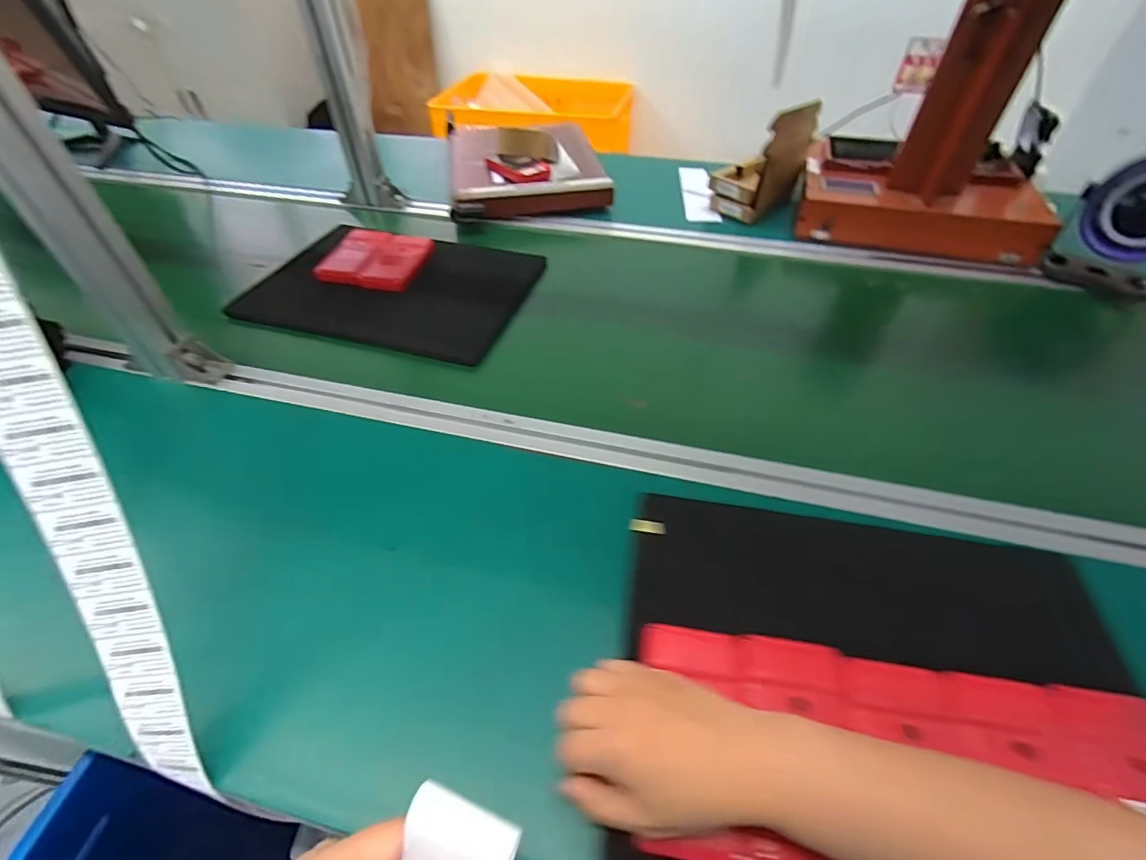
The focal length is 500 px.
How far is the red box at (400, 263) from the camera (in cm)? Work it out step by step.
Edge pixels: (358, 284), (433, 241)
Real span ≈ 11.9 cm
Apparent span = √((433 − 358)² + (284 − 241)²) = 86 px
Distance = focal length × real span ÷ apparent span = 500 × 11.9 ÷ 86 = 69.2 cm
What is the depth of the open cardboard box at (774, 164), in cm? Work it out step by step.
Edge pixels: (711, 207), (821, 107)
Real span ≈ 23.8 cm
Apparent span = √((821 − 711)² + (207 − 107)²) = 149 px
Distance = focal length × real span ÷ apparent span = 500 × 23.8 ÷ 149 = 79.9 cm
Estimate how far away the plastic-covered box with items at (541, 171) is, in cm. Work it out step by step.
Edge pixels: (449, 182), (612, 179)
Real span ≈ 28.6 cm
Apparent span = √((612 − 449)² + (182 − 179)²) = 163 px
Distance = focal length × real span ÷ apparent span = 500 × 28.6 ÷ 163 = 87.7 cm
